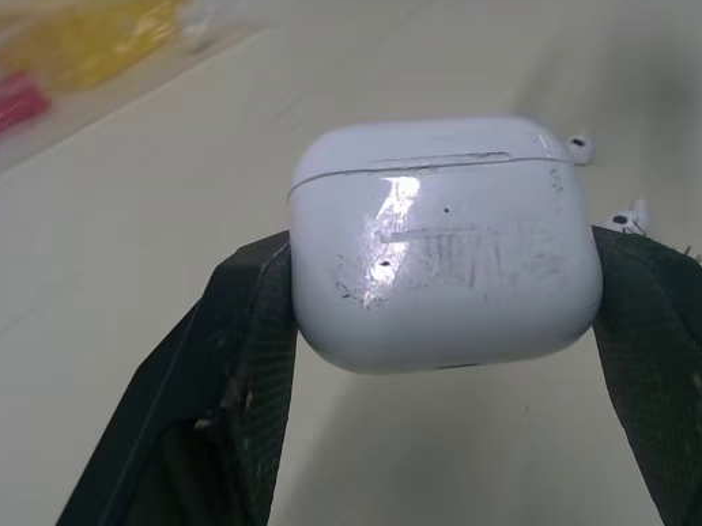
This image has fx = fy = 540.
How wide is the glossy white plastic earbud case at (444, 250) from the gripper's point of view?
0.05 m.
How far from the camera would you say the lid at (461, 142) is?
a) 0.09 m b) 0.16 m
a
